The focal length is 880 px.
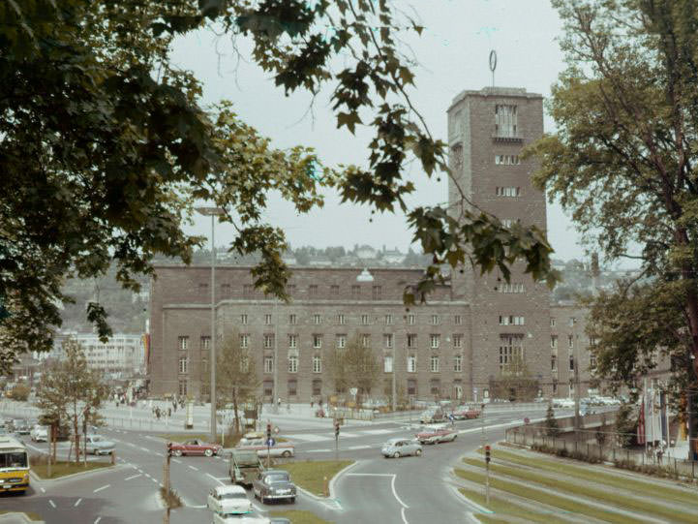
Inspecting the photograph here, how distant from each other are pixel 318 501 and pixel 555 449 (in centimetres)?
2576

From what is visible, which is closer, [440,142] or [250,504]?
[440,142]

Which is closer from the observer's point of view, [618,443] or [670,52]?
[670,52]

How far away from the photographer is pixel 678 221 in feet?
136

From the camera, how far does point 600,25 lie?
149 feet

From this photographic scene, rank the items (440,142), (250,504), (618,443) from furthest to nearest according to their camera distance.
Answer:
(618,443)
(250,504)
(440,142)

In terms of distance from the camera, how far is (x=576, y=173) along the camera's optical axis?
155ft

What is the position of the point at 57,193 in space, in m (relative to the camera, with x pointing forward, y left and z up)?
(14.05, 4.66, 1.10)

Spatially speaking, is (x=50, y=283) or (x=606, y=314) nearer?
(x=50, y=283)

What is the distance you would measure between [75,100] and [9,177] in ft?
10.5

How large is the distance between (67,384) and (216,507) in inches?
1058

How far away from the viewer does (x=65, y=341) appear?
5853 centimetres

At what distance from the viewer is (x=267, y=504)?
4013 centimetres

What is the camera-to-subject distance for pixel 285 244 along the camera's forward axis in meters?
16.0

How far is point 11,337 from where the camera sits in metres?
20.8

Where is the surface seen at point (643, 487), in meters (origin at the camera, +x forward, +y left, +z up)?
(44.13, -14.88, -11.40)

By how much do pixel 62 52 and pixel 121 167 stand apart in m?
1.47

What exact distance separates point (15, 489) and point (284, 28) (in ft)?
130

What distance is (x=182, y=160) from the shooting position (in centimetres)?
884

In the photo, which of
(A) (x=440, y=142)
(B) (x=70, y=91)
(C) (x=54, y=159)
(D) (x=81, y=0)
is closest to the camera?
(A) (x=440, y=142)

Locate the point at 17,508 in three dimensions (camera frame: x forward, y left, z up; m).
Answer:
(37.46, 14.12, -10.49)

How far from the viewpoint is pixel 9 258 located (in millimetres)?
15911

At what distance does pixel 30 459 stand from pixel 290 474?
2027 cm
